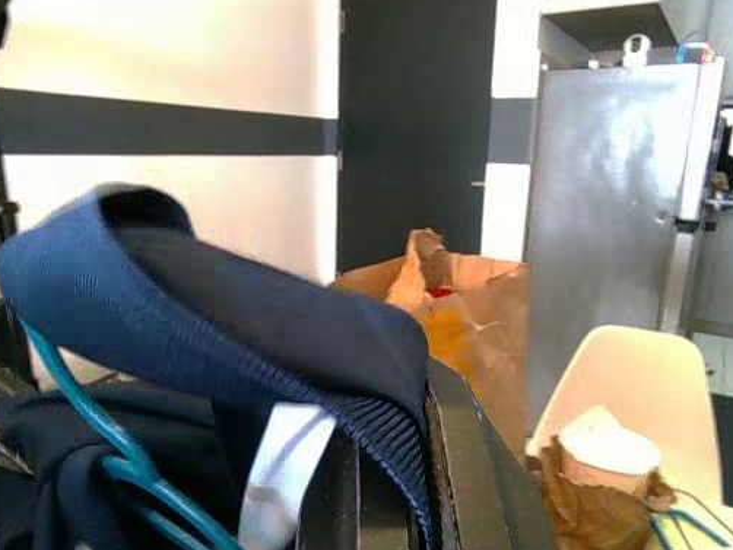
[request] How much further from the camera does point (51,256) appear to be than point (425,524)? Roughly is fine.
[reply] The gap is 2 centimeters.
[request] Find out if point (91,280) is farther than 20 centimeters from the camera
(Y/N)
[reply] N
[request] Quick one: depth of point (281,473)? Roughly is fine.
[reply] Roughly 12 centimeters.
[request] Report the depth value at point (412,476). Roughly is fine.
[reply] About 7 centimeters.
